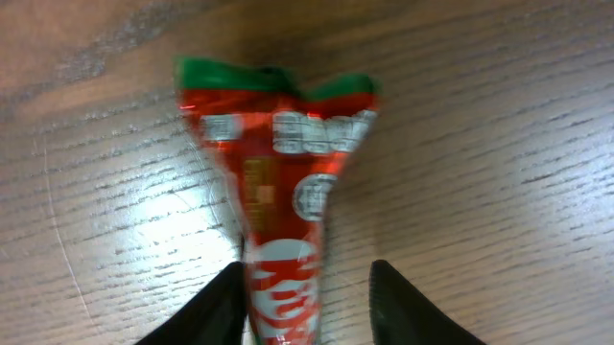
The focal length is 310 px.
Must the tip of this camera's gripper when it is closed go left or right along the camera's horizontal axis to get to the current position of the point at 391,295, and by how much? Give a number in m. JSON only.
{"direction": "right", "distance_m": 0.021}

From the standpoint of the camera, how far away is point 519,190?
0.10 metres

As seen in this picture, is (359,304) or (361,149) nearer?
(361,149)

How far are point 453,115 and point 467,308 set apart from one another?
0.08 m

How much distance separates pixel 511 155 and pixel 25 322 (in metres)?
0.17

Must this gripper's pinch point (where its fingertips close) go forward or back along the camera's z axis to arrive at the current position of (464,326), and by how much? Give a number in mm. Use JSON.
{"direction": "forward", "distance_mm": 27}

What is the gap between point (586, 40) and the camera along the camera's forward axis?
8.1 centimetres

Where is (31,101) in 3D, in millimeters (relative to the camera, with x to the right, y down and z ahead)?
(-68, -17, 76)

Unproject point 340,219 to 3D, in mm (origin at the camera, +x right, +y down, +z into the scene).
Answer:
(11, 15, 97)

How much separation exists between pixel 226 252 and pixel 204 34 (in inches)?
2.51

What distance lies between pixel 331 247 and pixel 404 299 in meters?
0.03

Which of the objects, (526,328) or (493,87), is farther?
(526,328)

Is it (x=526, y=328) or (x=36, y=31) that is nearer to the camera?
(x=36, y=31)

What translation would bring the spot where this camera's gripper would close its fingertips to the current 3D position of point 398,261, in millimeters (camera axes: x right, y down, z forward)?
(32, -4, 11)

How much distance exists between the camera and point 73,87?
7.6 cm

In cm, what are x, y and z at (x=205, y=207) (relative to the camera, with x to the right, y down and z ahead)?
(-2.9, 1.1, 9.2)

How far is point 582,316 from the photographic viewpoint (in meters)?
0.12

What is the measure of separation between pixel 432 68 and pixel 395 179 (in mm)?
32

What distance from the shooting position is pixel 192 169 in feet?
0.28

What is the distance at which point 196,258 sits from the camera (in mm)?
99

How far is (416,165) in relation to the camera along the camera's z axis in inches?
3.61

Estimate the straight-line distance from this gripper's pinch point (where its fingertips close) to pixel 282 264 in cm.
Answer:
1.9

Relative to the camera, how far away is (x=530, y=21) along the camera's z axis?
7.8 centimetres

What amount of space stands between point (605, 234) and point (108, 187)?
163 mm

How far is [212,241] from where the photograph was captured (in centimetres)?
9.7
